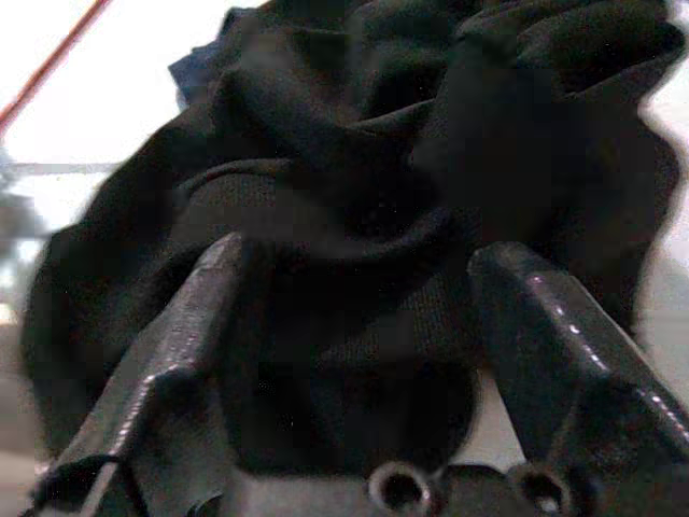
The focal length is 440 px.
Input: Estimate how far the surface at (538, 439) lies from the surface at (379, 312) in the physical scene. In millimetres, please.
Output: 55 mm
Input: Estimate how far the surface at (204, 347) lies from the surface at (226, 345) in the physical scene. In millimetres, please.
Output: 5 mm
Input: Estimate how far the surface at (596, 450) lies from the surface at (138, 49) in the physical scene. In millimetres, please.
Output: 384 mm
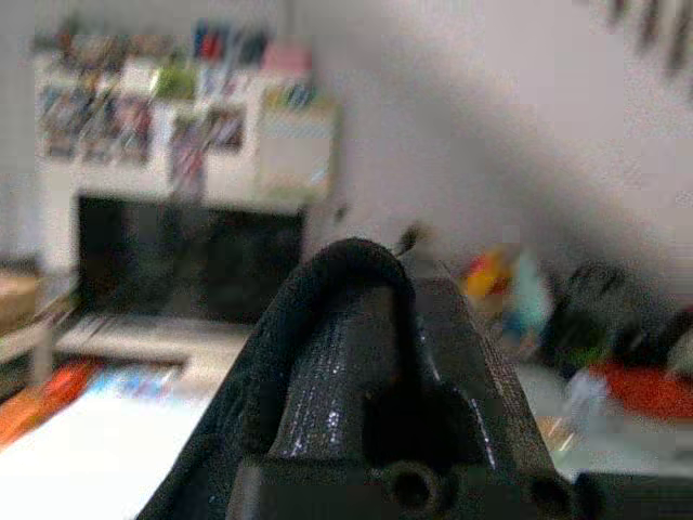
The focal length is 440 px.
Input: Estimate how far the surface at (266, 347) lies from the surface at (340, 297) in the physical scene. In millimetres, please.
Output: 14 mm
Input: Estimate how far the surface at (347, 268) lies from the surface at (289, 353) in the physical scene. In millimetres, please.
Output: 16 mm
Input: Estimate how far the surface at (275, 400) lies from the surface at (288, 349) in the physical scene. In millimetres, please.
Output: 7 mm
